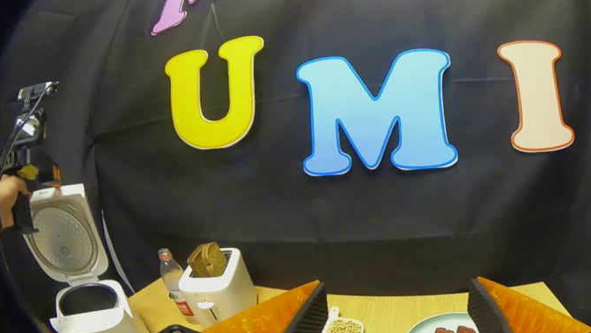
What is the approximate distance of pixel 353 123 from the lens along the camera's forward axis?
0.599m

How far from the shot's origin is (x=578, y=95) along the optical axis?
38.1 centimetres

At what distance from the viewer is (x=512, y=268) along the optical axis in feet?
1.577

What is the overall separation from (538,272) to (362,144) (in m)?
0.584

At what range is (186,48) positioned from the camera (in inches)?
29.47

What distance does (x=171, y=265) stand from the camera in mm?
557

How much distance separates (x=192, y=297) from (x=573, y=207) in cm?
89.6

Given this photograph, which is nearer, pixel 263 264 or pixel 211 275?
pixel 211 275

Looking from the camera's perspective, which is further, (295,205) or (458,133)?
(295,205)

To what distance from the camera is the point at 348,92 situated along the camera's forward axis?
59.7 cm

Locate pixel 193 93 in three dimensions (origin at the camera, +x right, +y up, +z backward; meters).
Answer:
(-0.300, 0.220, -0.731)

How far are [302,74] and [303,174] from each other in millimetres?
264

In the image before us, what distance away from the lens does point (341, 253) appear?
0.637 meters

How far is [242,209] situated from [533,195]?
71.6 cm

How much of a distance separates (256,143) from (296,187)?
158 mm

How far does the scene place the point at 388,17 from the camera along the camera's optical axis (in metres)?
0.553

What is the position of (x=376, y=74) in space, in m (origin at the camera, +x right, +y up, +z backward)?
(0.167, 0.232, -0.574)

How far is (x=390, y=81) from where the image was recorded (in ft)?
1.844

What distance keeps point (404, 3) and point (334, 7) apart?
0.576 ft

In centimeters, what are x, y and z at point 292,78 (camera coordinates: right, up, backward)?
(-1.7, 23.3, -64.3)

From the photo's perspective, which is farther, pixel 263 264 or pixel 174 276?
pixel 263 264
